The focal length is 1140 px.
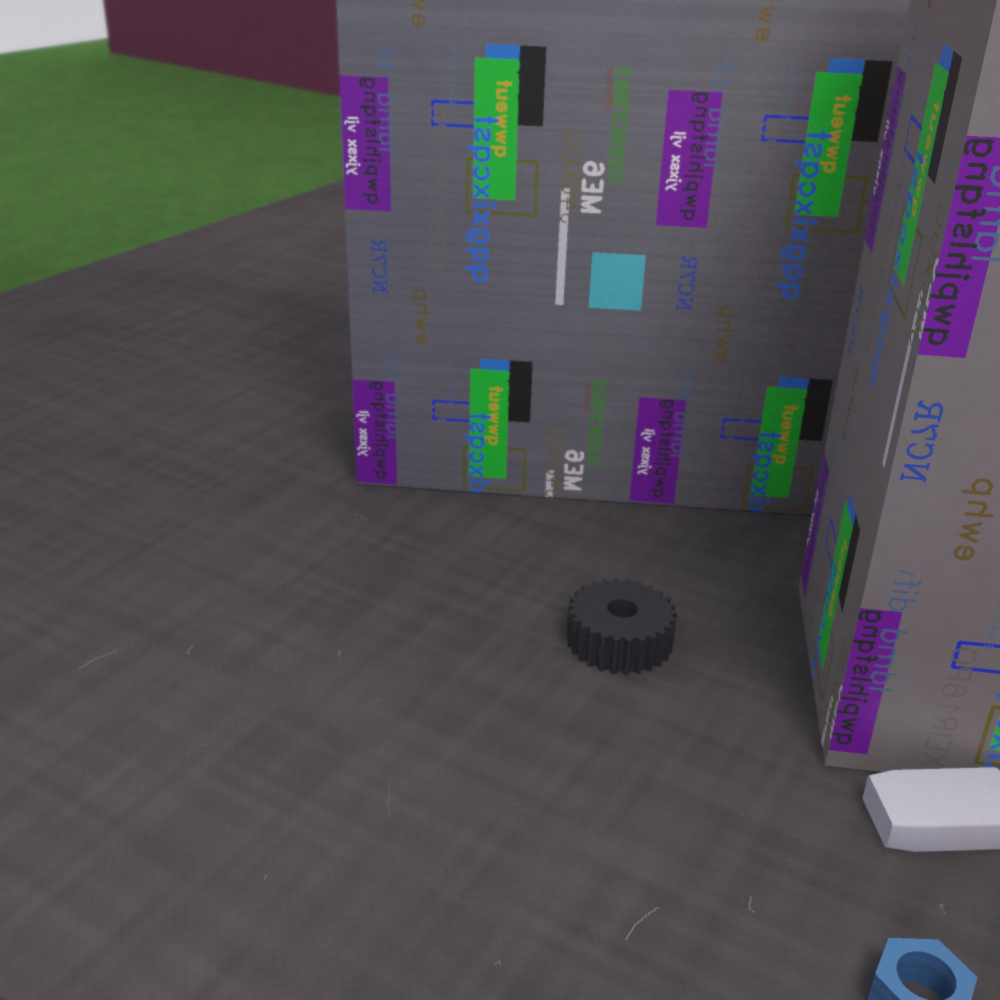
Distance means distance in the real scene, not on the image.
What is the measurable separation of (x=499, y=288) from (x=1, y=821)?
0.19 metres

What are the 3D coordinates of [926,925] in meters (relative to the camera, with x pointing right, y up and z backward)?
(0.085, -0.085, -0.226)

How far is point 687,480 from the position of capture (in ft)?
1.19

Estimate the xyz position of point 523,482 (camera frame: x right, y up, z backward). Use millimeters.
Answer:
(8, 6, -368)

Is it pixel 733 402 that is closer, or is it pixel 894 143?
pixel 894 143

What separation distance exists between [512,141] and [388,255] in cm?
4.9

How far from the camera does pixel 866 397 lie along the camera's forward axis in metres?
0.26

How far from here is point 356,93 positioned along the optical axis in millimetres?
312

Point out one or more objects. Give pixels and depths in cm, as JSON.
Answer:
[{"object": "gear", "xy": [621, 626], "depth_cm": 29.2}]

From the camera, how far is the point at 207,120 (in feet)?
12.09

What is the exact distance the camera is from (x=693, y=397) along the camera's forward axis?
34.7 centimetres

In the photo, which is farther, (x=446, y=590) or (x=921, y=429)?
(x=446, y=590)

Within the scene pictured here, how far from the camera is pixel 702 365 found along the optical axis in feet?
1.12

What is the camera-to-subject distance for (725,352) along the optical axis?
1.113 ft

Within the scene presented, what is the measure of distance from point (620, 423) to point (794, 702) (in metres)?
0.11

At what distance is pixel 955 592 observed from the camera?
0.776 ft

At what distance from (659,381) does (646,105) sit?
0.08 metres

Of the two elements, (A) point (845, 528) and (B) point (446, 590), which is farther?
(B) point (446, 590)
